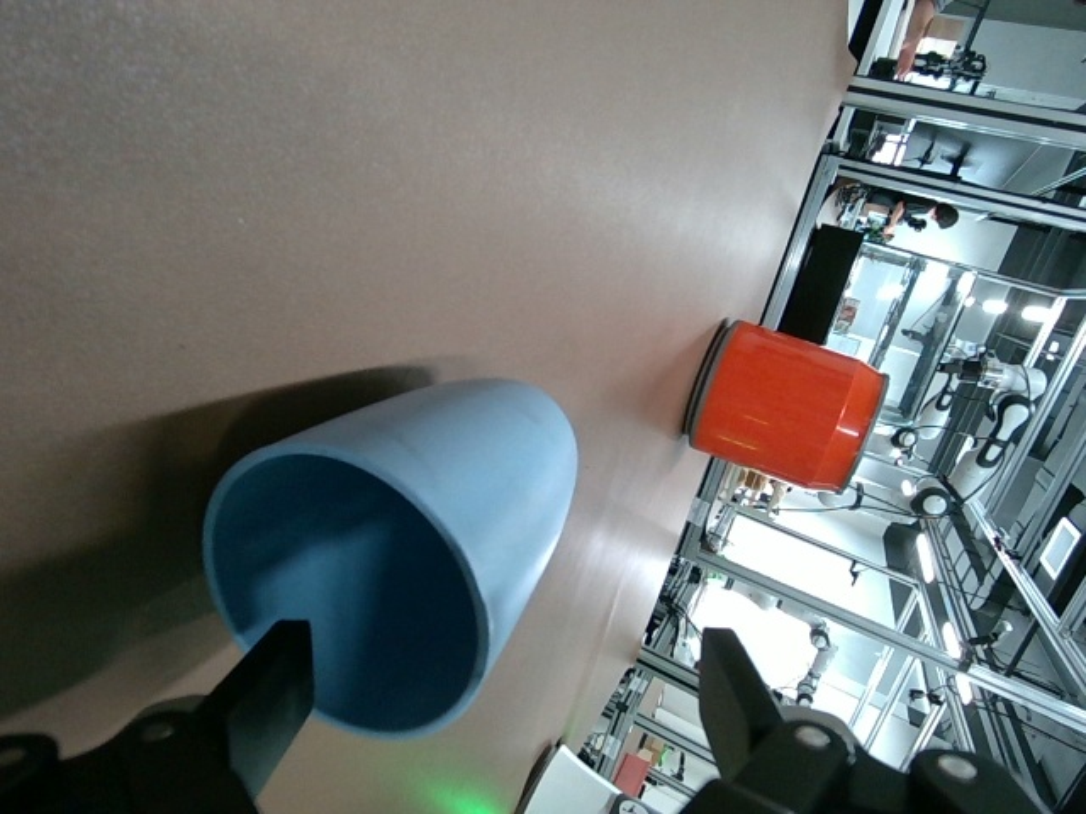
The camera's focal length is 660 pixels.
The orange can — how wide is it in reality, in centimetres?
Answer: Around 19.9 cm across.
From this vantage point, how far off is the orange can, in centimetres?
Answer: The camera is 76.5 cm from the orange can.
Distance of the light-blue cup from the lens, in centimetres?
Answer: It's about 20.1 cm away.
